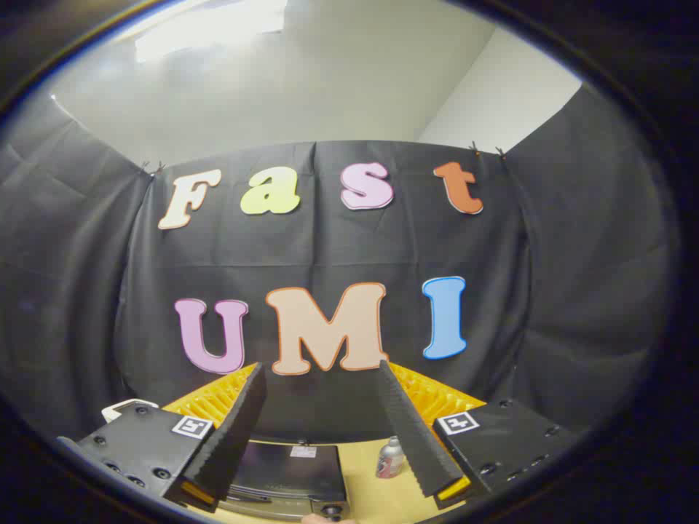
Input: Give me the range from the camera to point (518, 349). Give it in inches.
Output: 27.9 in.
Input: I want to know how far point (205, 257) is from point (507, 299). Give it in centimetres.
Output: 108.5 cm.
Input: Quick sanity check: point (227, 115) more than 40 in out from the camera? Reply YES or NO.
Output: YES.
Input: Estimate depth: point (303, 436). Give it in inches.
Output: 21.7 in.
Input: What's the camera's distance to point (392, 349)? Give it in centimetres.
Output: 65.0 cm.
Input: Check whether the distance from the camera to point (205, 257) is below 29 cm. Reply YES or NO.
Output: NO.
